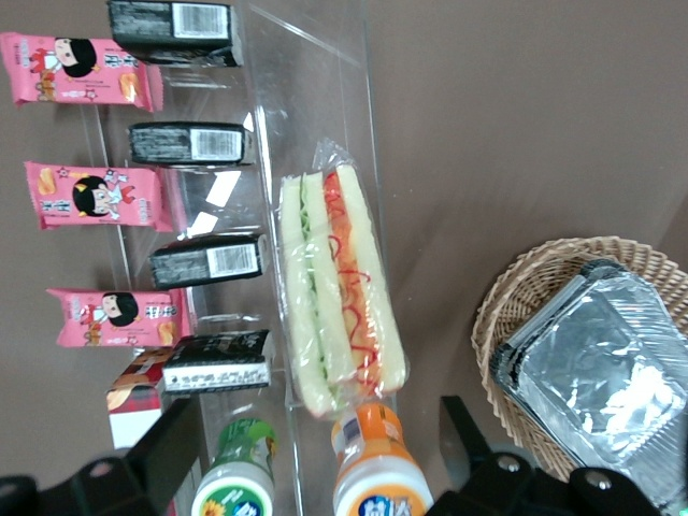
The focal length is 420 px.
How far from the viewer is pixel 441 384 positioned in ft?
1.51

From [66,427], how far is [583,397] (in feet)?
1.78

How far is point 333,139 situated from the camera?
1.335 ft

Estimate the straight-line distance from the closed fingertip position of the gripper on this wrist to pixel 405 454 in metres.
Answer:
0.11

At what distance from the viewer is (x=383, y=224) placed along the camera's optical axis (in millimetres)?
421

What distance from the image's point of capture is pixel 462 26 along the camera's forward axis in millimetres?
398

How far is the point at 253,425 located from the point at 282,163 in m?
0.24

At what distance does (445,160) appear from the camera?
0.42 m

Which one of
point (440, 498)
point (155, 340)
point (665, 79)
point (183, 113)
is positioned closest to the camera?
point (440, 498)

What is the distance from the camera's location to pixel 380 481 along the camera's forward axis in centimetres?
21.9

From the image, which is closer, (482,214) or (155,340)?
(155,340)

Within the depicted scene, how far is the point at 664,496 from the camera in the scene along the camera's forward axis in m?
0.41

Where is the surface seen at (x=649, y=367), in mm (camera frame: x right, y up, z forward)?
(310, -112, 421)

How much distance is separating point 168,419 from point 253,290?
304 millimetres

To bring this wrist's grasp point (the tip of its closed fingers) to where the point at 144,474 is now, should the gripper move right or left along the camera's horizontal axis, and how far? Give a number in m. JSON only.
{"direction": "left", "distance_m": 0.042}

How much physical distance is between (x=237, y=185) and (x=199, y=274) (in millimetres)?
146

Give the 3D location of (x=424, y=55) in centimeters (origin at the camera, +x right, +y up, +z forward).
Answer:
(7.3, 19.8, 40.0)

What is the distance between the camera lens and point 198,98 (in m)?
0.39

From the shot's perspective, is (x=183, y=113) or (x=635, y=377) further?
(x=635, y=377)

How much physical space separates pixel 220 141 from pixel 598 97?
38.1cm

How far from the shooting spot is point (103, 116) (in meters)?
0.39

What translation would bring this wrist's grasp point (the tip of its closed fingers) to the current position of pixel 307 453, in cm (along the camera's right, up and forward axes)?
(-3.5, -16.1, 30.0)

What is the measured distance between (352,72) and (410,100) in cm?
6.3

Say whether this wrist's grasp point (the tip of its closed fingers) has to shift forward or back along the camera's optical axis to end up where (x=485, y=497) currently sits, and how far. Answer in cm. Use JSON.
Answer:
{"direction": "back", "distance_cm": 7.3}

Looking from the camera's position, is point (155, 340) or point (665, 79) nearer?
point (155, 340)

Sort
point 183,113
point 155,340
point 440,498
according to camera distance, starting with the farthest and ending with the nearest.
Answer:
point 183,113 → point 155,340 → point 440,498

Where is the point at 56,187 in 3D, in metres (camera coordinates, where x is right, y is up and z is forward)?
(-0.238, 0.058, 0.334)
